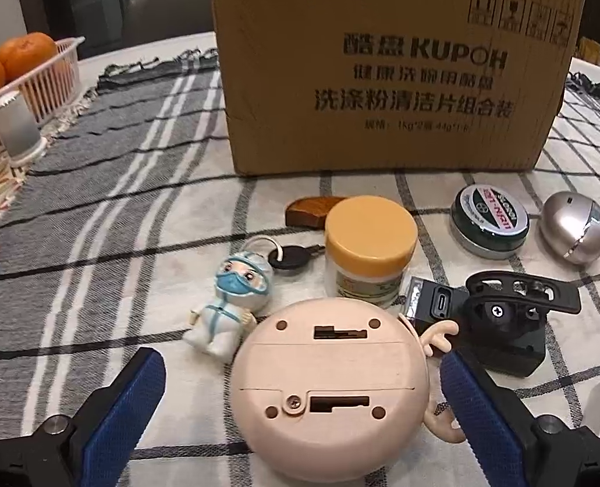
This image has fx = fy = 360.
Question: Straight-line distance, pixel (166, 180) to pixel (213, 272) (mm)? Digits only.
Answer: 97

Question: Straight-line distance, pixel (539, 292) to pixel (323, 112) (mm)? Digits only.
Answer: 147

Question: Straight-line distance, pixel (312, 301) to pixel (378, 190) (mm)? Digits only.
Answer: 118

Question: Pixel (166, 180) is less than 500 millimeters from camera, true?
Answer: Yes.

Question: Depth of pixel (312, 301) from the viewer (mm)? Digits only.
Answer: 133

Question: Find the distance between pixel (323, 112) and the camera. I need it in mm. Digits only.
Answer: 196

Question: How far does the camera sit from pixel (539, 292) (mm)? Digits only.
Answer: 113

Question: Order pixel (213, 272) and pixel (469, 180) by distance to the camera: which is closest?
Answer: pixel (213, 272)

